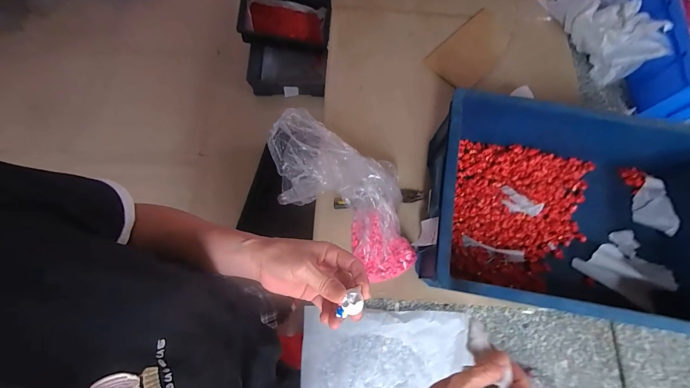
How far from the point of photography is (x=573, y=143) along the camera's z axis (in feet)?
2.061

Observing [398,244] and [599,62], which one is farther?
[599,62]

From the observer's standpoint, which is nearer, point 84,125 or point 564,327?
point 564,327

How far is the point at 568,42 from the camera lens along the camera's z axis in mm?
769

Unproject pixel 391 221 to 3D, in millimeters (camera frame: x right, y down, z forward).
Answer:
(84, 49, 541)

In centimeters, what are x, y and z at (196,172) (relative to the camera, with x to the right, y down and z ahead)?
(-71.7, -10.6, 143.1)

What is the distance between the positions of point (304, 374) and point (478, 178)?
1.735 ft

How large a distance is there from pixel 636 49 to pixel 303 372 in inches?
39.14

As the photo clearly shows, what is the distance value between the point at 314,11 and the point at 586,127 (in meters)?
1.468

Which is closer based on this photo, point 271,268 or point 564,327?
point 271,268

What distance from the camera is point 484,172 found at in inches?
25.66

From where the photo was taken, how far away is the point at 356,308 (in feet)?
0.927

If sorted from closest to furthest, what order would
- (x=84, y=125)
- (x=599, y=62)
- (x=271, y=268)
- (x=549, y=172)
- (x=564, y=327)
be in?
1. (x=271, y=268)
2. (x=564, y=327)
3. (x=549, y=172)
4. (x=599, y=62)
5. (x=84, y=125)

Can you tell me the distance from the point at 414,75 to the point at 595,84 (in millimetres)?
453

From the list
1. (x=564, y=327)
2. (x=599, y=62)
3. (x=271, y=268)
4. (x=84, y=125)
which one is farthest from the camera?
(x=84, y=125)

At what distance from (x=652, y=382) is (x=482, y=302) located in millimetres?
337

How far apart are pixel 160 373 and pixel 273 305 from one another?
38.7 cm

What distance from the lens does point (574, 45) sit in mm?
781

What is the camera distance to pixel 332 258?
0.326 metres

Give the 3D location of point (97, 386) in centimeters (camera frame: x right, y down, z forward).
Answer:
(-15.2, 11.8, 18.3)

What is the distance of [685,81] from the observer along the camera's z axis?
0.632 metres

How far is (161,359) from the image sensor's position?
0.738 feet

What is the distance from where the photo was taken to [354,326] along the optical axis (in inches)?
22.58
